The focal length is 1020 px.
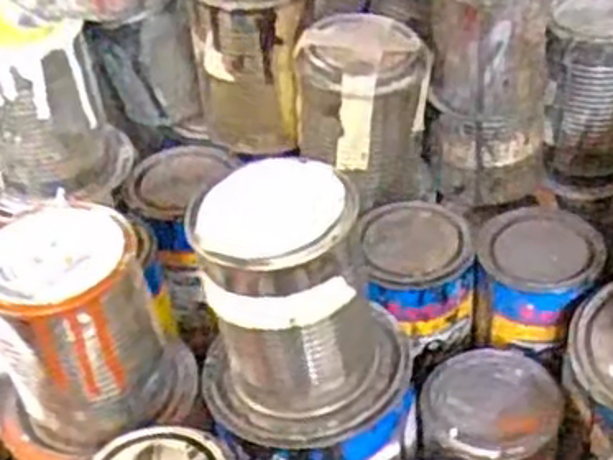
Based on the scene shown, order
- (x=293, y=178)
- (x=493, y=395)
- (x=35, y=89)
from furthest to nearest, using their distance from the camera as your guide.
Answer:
(x=35, y=89)
(x=493, y=395)
(x=293, y=178)

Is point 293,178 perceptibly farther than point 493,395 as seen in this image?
No

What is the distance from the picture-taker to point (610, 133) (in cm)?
62.9

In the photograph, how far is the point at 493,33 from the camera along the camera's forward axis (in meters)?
0.565

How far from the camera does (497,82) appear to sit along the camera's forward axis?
586 millimetres

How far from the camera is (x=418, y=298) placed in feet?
1.846

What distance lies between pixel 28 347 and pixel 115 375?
0.040 m

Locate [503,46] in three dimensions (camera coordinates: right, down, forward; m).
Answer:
(0.111, -0.103, 0.570)

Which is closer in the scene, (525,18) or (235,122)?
(525,18)

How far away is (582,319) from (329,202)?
0.510 feet

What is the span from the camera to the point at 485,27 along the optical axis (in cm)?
56.3

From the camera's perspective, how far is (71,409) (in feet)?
1.663

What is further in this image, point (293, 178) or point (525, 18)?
point (525, 18)

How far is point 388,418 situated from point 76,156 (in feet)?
0.875

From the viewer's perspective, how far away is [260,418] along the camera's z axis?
1.659ft

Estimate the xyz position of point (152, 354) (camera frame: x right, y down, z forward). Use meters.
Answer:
(-0.075, 0.062, 0.522)

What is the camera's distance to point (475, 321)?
597mm

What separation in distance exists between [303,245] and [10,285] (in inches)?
5.52

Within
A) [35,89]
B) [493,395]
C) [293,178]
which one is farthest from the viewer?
[35,89]

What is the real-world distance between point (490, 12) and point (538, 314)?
0.168 metres

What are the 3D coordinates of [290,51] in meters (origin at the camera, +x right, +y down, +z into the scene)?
(-0.008, -0.103, 0.610)

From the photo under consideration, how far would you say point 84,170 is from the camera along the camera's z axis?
653mm

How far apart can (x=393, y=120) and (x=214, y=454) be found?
0.725 ft
